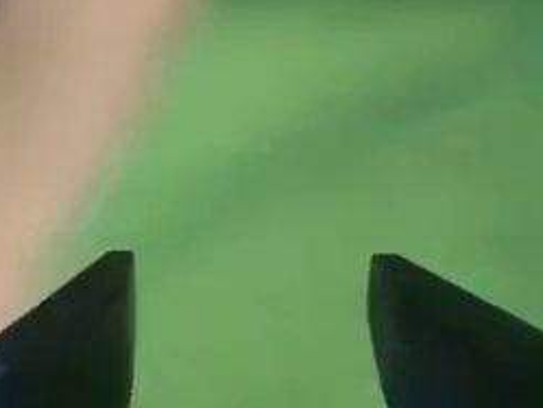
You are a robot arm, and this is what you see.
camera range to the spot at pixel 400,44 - 21.7 centimeters
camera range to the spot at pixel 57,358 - 6.9 centimeters
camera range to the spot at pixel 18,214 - 20.1 centimeters
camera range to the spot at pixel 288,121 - 20.9 centimeters
